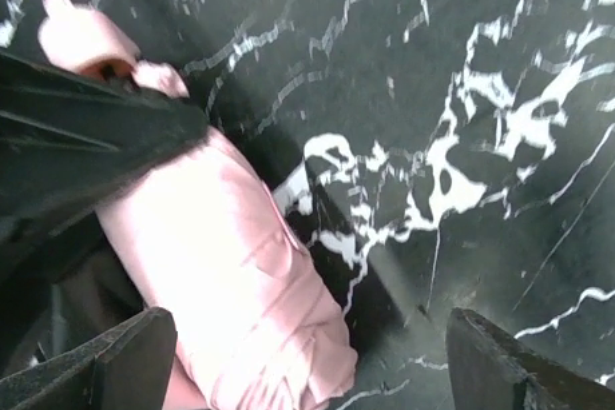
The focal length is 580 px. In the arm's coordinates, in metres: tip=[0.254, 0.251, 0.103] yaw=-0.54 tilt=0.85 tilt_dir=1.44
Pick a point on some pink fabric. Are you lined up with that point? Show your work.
Pink fabric: pixel (209, 249)
Where the gripper would land if lowered vertically: (407, 273)
Gap right in the image ≈ -0.054 m
Gap up in the image ≈ 0.013 m
Image right, in the arm's axes = (cos(yaw), sin(yaw)) = (cos(-0.54), sin(-0.54)) = (0.858, -0.514)
Image up, in the arm's axes = (-sin(yaw), cos(yaw)) = (0.514, 0.858)
Move = gap right * image right + gap up * image up = -0.054 * (0.858, -0.514) + 0.013 * (0.514, 0.858) = (-0.040, 0.039) m
Goal = tip + move = (0.254, 0.251) + (-0.040, 0.039) = (0.214, 0.290) m
Length of the move = sqrt((-0.040)^2 + 0.039^2) = 0.056 m
Lined up (within 0.02 m)? 0.056 >= 0.02, so no
